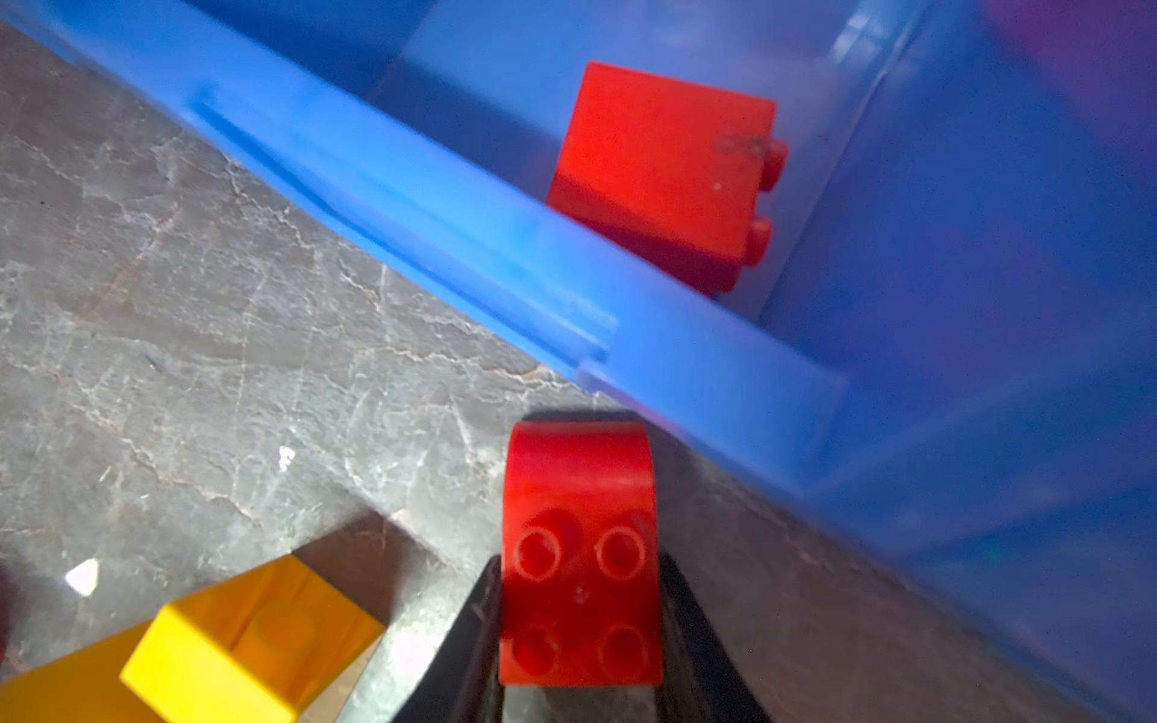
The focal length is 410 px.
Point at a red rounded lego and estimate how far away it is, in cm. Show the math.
Pixel: (580, 488)
Endpoints: (502, 553), (658, 553)
Apparent size = 658 − 502 = 156 px
True size ≈ 3.1 cm
Depth = focal length × true size / apparent size = 410 × 3.1 / 156 = 8.1 cm
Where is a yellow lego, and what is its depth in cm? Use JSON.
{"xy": [251, 645], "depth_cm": 7.6}
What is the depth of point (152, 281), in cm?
11.9
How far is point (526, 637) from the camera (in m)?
0.08
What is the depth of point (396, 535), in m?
0.10
